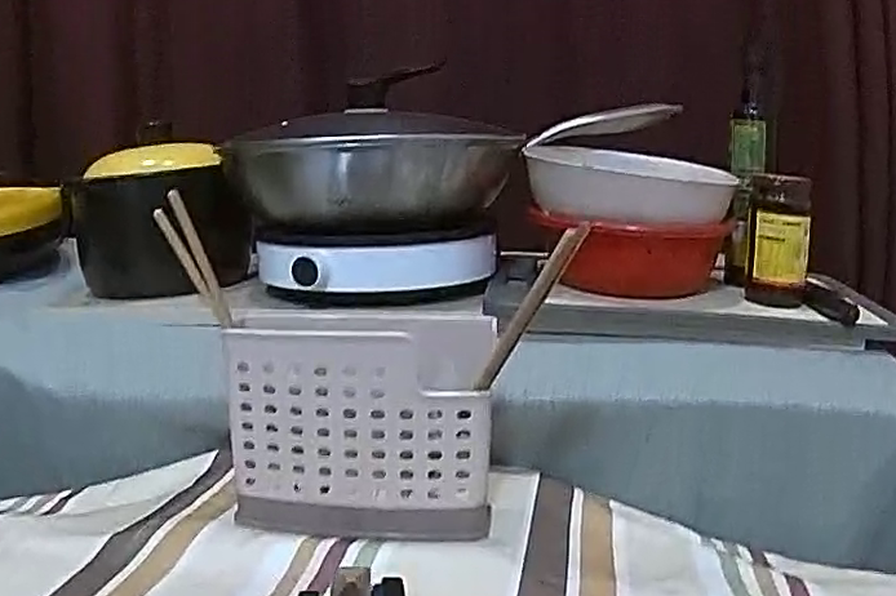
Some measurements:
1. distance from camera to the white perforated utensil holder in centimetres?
54.2 cm
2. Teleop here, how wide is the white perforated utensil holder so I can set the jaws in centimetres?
18.2 cm
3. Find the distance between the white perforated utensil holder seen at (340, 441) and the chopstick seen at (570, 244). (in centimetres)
20.7 cm
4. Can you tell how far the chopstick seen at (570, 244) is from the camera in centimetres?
43.6 cm
